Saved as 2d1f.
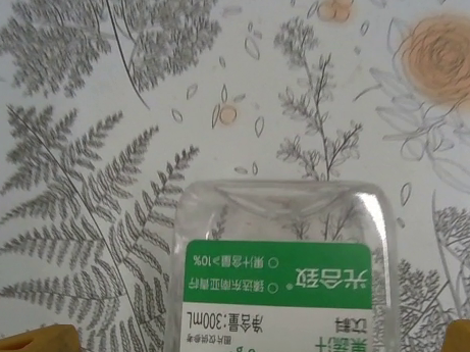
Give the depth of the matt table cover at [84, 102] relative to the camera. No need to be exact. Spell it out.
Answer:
Eighteen centimetres.
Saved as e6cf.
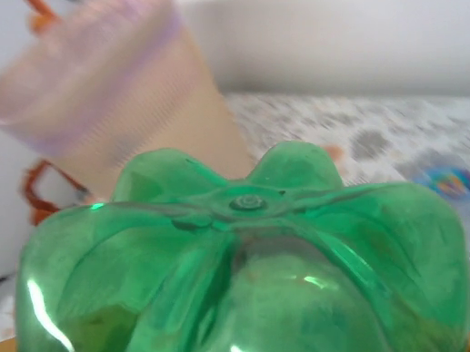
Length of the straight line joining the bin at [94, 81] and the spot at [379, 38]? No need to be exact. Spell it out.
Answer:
Forty-three centimetres.
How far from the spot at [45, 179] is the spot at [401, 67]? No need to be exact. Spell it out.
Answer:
Seventy-three centimetres.
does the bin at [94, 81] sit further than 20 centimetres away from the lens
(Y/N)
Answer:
Y.
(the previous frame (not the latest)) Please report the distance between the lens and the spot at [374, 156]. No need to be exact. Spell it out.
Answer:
Fifteen centimetres.
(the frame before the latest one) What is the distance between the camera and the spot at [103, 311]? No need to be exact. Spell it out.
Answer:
Sixteen centimetres.
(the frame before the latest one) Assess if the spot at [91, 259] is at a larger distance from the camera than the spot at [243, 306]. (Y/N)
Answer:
Y.
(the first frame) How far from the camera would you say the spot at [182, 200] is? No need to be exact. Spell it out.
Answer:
Sixteen centimetres.
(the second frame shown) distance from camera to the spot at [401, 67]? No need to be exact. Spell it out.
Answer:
Fifty-seven centimetres.
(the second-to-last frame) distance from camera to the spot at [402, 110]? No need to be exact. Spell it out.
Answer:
Sixteen centimetres.
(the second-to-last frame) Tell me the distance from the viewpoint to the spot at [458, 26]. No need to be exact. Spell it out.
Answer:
Sixteen centimetres.
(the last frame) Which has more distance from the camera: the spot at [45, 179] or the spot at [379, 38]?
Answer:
The spot at [45, 179].
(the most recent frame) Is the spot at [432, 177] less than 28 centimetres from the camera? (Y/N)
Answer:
N.
